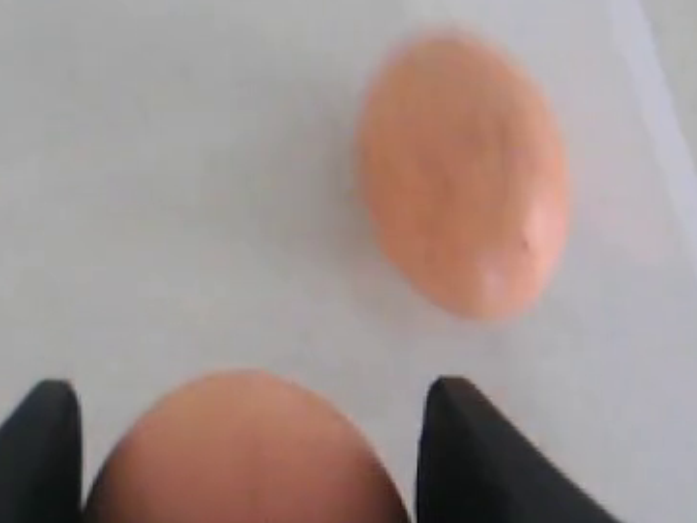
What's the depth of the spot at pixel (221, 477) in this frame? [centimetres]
10.2 cm.
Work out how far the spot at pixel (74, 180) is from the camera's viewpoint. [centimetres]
22.9 cm.
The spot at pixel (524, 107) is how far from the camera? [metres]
0.199 m.
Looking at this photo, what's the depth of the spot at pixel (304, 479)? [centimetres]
10.4 cm.
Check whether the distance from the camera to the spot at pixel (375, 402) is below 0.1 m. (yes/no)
No.
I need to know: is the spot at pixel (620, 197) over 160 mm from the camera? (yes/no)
Yes.
